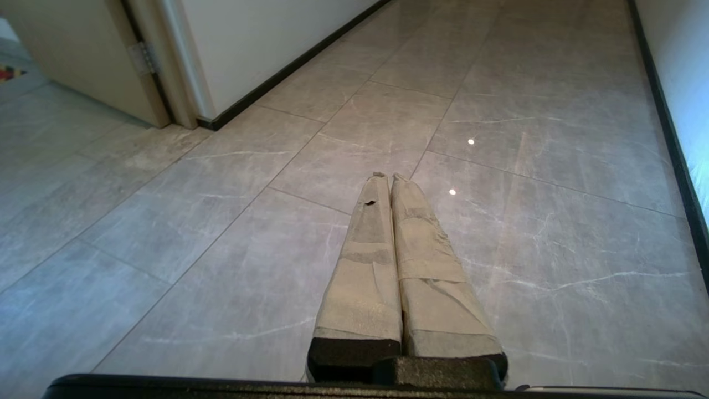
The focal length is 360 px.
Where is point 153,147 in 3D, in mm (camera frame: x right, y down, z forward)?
(-762, -220, 1340)

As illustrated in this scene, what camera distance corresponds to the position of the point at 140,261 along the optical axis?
962 millimetres

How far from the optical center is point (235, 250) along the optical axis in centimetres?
99.3

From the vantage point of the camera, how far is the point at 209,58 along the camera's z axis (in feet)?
4.205

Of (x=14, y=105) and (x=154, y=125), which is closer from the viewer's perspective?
(x=154, y=125)

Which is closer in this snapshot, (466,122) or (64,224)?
(64,224)

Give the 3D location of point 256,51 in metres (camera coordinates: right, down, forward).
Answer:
(-0.425, -0.654, 1.515)

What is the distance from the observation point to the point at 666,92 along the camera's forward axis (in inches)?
61.37

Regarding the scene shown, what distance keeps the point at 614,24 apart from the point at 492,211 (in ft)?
7.214

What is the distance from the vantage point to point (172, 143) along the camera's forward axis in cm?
135.8

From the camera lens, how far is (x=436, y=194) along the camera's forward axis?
1161 millimetres

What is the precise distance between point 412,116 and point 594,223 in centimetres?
77.3

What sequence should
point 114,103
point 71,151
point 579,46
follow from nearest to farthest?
point 71,151
point 114,103
point 579,46

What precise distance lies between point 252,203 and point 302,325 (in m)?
0.455

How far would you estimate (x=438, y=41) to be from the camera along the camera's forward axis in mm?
2121

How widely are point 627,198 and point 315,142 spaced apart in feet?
3.530

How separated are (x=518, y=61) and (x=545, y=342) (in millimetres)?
1615

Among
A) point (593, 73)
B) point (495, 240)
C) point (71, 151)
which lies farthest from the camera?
point (593, 73)

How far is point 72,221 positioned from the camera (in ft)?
3.493

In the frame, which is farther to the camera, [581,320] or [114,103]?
[114,103]

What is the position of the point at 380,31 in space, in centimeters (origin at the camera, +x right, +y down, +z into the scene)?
(15.1, -109.2, 223.5)

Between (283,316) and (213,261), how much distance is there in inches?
10.44

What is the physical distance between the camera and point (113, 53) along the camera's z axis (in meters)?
1.256
